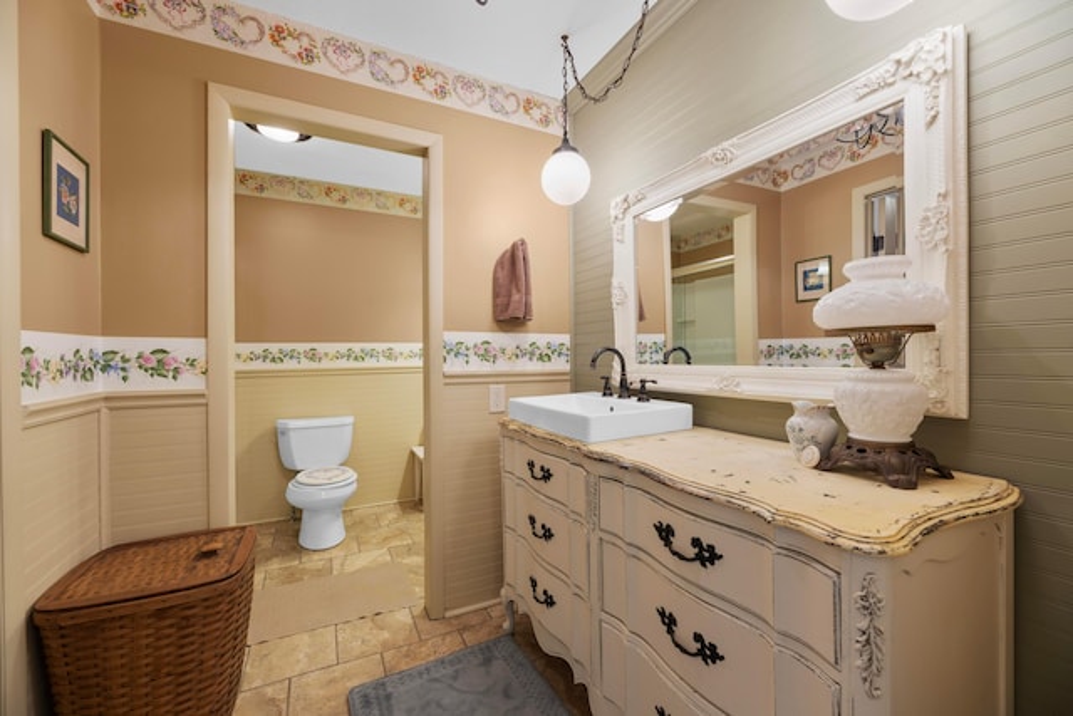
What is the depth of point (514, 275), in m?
2.05
